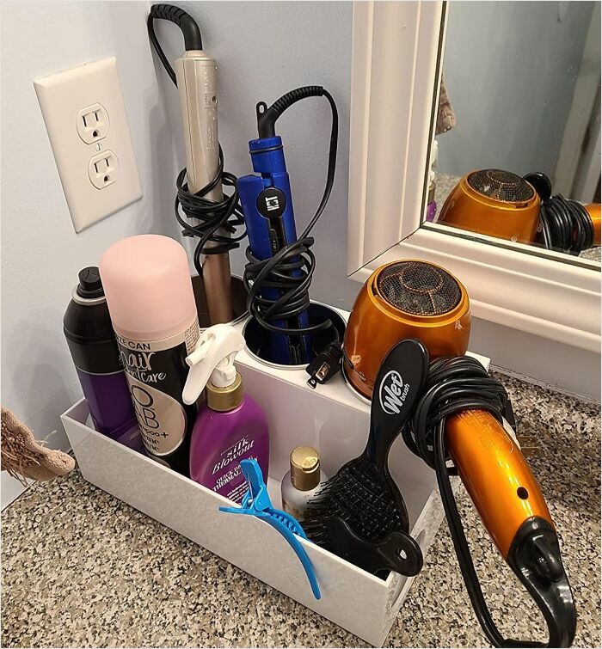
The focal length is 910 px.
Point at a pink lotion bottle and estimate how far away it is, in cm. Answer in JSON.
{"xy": [224, 415], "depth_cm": 72.5}
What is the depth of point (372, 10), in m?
0.70
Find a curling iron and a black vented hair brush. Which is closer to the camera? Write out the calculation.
Curling iron: at (201, 162), depth ≈ 78.3 cm
Black vented hair brush: at (370, 470), depth ≈ 67.7 cm
Depths: 67.7 < 78.3
Answer: black vented hair brush
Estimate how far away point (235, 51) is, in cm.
78.2
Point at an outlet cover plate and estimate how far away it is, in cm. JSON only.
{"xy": [87, 148], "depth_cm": 77.2}
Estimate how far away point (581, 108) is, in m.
0.81
